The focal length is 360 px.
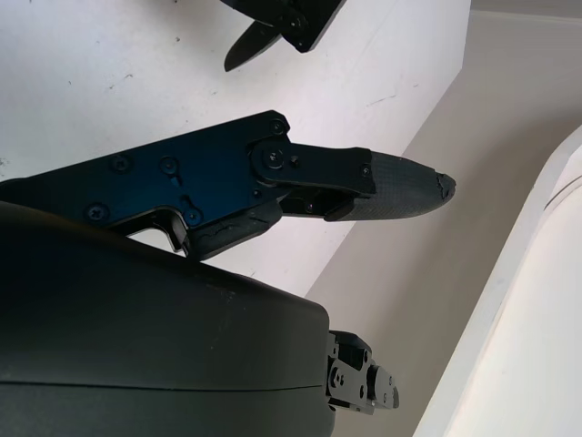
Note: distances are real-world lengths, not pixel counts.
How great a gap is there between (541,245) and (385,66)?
20.18 inches

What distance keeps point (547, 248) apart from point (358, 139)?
0.486 metres

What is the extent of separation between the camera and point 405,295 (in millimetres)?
715

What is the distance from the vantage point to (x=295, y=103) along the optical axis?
0.428 m

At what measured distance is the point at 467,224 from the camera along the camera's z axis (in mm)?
748

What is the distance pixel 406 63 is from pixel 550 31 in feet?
1.846

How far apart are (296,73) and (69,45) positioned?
24.0 cm

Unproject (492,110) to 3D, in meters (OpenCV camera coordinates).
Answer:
(0.459, -0.257, 0.839)

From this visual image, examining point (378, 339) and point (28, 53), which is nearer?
point (28, 53)

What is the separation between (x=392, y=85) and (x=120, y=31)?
480mm

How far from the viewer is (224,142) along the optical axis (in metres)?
0.085

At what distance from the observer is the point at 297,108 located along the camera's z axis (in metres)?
0.437

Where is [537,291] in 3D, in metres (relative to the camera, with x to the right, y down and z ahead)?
(0.476, 0.144, 0.704)

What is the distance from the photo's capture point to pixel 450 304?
2.278 feet

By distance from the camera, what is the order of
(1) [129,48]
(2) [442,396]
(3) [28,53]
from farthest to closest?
(2) [442,396] > (1) [129,48] > (3) [28,53]

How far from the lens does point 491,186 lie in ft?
2.526

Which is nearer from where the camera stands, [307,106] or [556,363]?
[307,106]

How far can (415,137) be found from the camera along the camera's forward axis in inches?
33.31

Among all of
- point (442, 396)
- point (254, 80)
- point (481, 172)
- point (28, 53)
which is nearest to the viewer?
point (28, 53)

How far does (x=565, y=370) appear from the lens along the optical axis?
0.638 m

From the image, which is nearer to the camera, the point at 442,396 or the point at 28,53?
the point at 28,53

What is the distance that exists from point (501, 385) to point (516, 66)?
0.739 meters

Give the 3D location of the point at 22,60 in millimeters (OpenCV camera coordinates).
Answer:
(-160, -92, 206)
